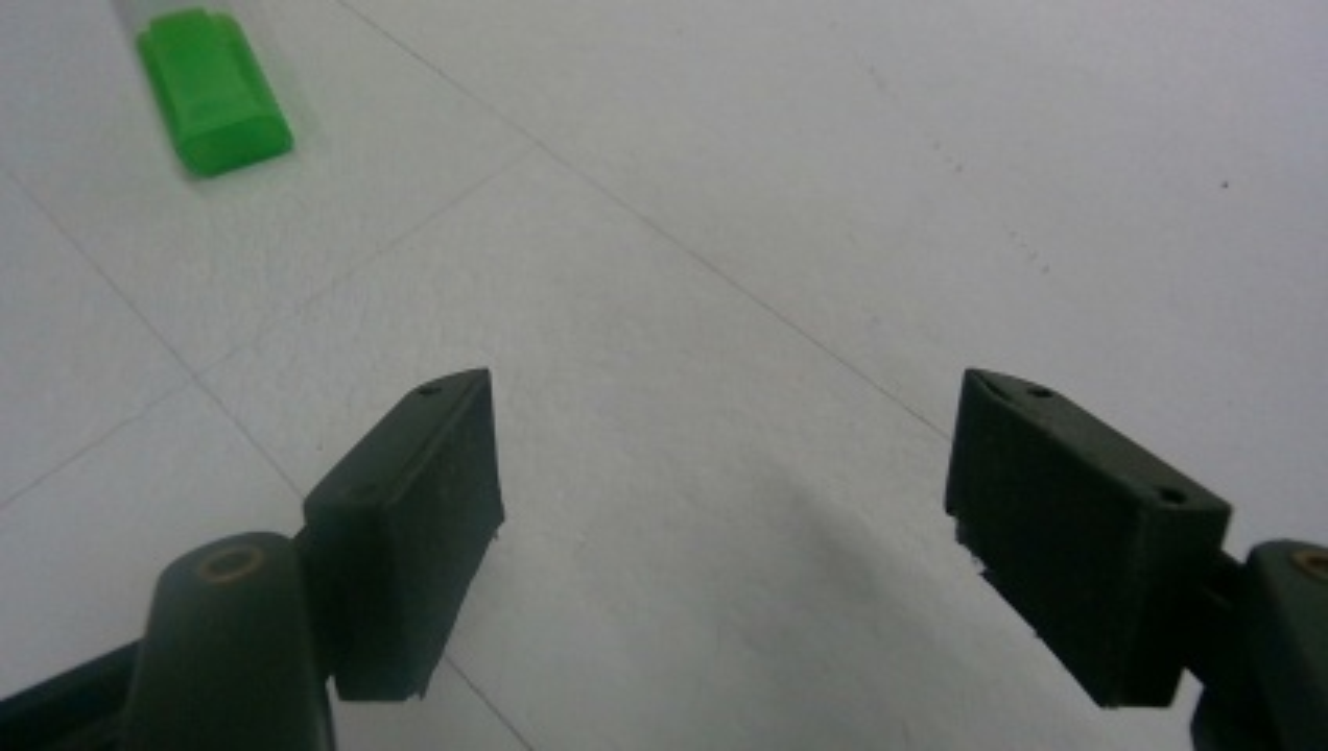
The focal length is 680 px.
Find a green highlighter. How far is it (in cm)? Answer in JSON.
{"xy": [223, 117], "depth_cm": 15.0}
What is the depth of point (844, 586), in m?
0.123
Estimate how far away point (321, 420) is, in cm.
13.0
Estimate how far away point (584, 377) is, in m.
0.139
